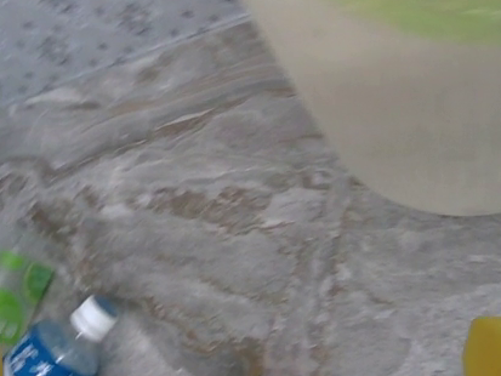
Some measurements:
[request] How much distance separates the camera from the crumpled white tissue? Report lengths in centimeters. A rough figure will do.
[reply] No crumpled white tissue in view
